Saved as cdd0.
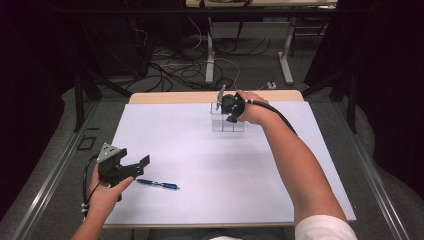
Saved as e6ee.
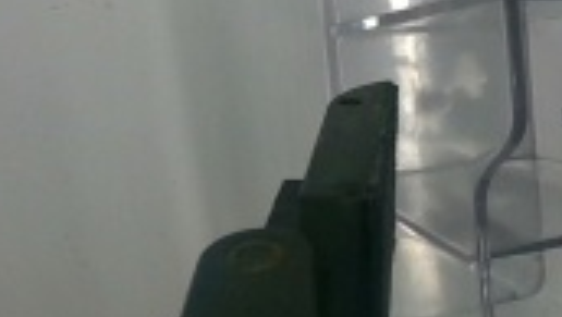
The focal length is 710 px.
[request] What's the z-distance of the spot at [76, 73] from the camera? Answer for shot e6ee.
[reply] 176 mm.
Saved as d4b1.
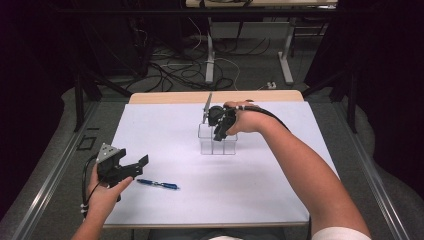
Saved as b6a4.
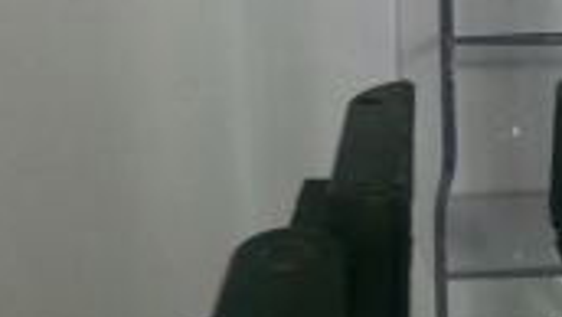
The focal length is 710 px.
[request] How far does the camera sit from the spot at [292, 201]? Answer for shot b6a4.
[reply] 207 mm.
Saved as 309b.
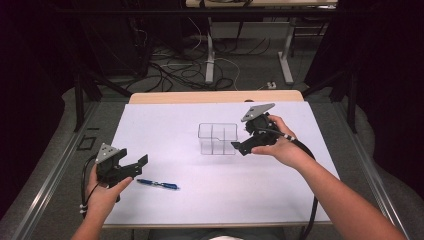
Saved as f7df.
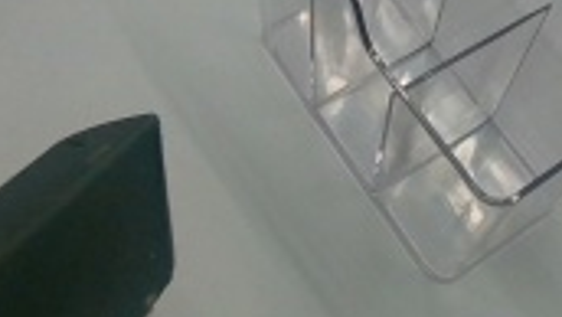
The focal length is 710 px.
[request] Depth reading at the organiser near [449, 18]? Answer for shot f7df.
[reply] 265 mm.
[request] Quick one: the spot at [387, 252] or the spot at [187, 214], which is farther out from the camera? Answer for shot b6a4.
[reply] The spot at [187, 214].
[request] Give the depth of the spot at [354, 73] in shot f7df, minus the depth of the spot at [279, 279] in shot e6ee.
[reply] 144 mm.
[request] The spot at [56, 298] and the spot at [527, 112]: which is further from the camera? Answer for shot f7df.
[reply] The spot at [527, 112].
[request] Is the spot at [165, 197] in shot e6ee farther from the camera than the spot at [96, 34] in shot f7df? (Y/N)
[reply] N.
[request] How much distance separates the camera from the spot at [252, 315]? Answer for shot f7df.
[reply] 251 mm.
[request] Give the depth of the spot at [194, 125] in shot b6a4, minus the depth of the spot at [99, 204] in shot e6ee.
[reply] 27 mm.
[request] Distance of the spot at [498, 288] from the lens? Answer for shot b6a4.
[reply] 204 mm.
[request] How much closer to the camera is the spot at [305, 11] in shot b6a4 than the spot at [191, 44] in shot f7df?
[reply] 92 mm.
